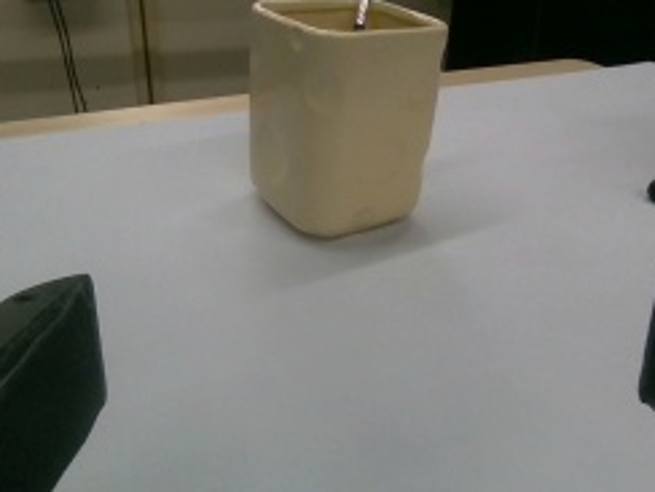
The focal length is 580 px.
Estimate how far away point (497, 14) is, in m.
1.483
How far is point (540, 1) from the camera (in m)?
1.488
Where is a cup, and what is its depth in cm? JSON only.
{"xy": [344, 82], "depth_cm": 26.3}
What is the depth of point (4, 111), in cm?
134.5
